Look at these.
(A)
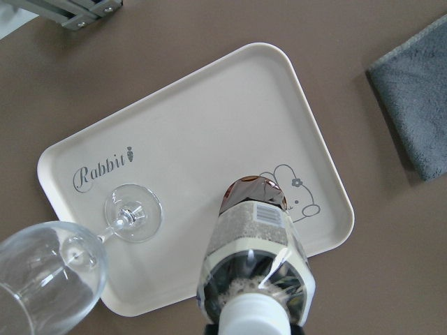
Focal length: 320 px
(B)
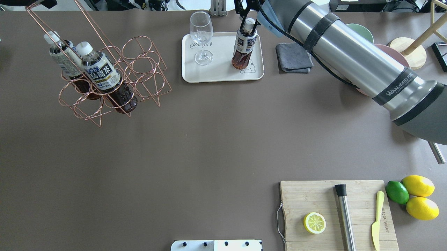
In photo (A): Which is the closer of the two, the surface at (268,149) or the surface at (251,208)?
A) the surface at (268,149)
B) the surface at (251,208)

B)

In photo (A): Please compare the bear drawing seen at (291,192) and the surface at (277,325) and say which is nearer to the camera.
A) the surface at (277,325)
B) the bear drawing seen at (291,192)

A)

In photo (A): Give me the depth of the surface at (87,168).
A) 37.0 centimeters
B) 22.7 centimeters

A)

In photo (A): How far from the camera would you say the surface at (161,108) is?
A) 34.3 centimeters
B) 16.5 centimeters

A)

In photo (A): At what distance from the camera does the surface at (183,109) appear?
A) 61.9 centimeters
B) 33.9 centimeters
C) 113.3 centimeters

B)

